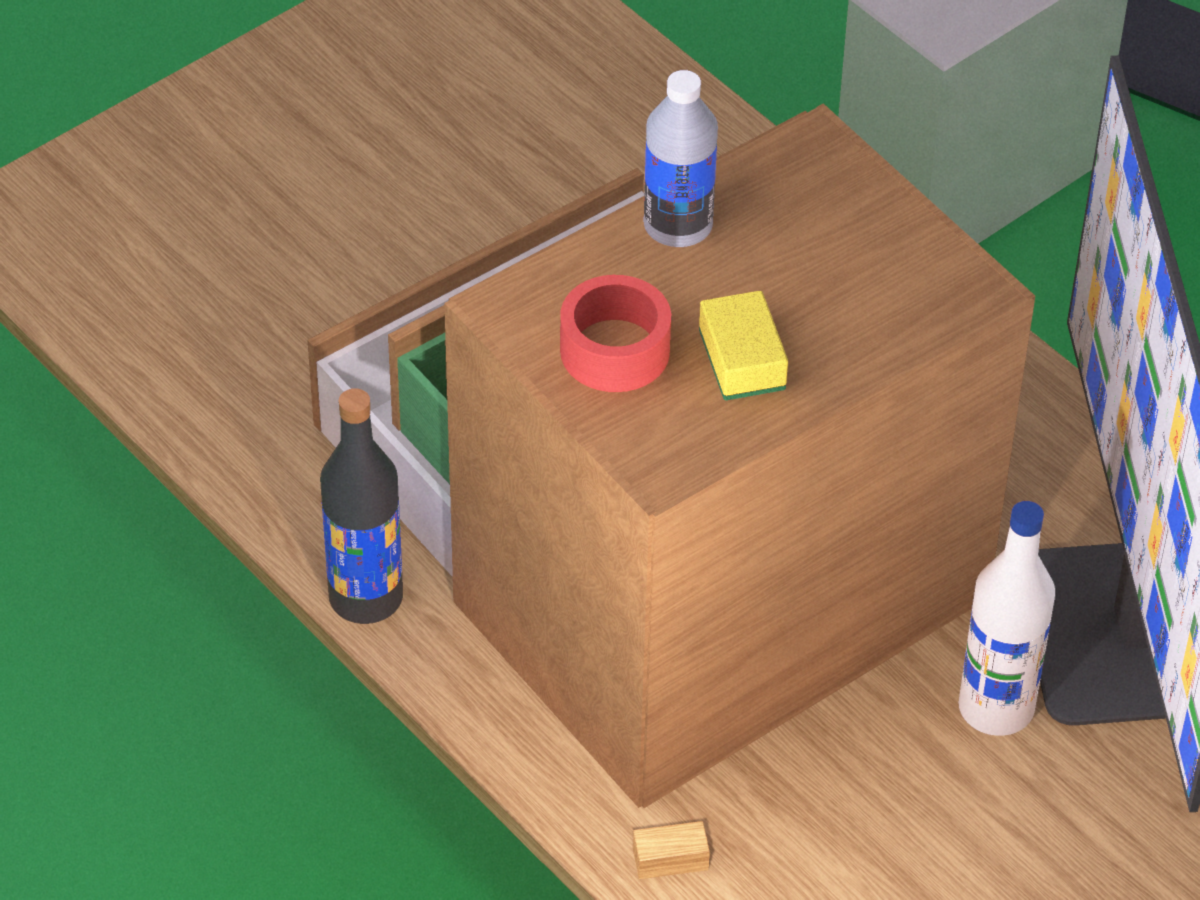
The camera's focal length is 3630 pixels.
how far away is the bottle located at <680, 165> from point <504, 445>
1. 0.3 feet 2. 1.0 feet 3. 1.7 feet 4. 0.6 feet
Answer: 2. 1.0 feet
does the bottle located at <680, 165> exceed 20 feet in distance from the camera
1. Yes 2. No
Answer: 2. No
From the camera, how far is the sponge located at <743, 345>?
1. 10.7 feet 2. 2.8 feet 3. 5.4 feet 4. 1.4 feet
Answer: 1. 10.7 feet
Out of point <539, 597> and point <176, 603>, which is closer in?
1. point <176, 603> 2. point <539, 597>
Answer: 2. point <539, 597>
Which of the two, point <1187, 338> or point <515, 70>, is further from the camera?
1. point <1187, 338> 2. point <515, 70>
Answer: 2. point <515, 70>
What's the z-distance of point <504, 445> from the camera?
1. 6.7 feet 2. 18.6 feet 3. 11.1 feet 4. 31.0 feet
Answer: 3. 11.1 feet
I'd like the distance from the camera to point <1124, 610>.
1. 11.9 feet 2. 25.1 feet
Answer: 1. 11.9 feet
